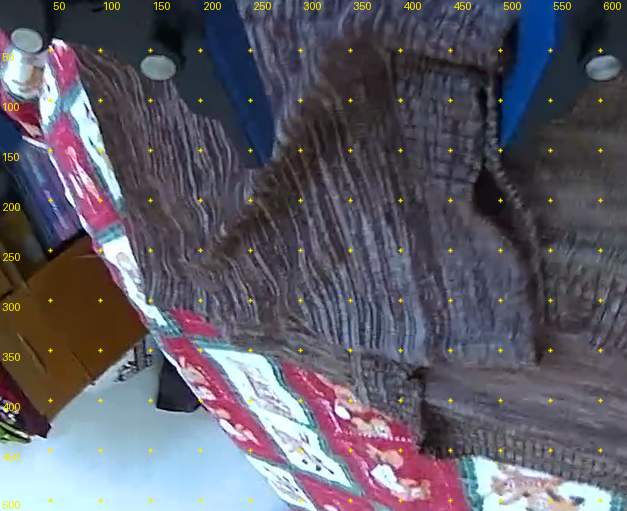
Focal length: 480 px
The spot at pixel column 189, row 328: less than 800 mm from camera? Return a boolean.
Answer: true
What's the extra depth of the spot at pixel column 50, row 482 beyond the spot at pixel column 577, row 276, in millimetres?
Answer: around 1287 mm
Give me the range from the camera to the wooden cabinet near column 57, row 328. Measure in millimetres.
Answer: around 1090 mm
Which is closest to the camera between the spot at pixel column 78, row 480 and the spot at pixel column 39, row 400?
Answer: the spot at pixel column 39, row 400
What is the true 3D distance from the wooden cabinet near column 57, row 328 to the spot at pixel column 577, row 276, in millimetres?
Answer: around 1236 mm
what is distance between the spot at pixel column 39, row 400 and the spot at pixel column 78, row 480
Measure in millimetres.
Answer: around 687 mm
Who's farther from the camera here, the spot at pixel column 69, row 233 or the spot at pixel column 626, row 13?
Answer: the spot at pixel column 69, row 233
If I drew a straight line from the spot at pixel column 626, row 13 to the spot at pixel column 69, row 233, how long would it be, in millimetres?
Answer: around 1347 mm
